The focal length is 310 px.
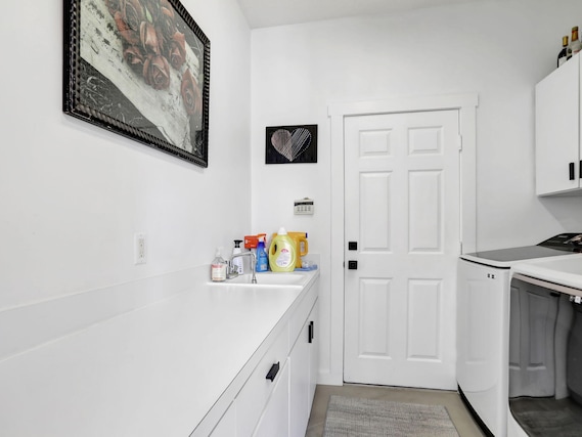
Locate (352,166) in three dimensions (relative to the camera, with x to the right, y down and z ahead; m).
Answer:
(0.46, -0.39, 2.32)

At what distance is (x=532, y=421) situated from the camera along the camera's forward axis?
1295 millimetres

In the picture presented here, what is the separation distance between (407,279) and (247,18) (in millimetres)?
2275

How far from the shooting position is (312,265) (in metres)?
2.29

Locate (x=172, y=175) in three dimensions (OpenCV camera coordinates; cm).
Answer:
(-52, -19, 137)

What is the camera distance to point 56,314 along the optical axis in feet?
2.67

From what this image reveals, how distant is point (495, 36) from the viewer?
7.03ft

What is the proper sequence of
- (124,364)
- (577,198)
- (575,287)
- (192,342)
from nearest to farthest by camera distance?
1. (124,364)
2. (192,342)
3. (575,287)
4. (577,198)

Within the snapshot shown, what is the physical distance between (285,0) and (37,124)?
6.41ft

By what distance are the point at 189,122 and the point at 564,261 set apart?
6.03ft

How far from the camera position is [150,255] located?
1221 mm

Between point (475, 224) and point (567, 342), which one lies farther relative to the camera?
point (475, 224)

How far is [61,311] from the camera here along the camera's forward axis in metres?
0.83

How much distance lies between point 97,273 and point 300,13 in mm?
2228

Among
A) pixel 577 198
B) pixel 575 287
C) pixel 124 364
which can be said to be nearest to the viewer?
pixel 124 364

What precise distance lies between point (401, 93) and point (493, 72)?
0.62 metres

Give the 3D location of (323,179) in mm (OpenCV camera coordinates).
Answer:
(247, -293, 2352)

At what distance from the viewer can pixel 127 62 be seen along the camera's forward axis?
3.49 feet

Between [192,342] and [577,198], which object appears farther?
[577,198]

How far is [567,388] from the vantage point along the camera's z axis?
112cm

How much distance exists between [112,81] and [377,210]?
181 cm

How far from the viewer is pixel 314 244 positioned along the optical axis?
2.35m
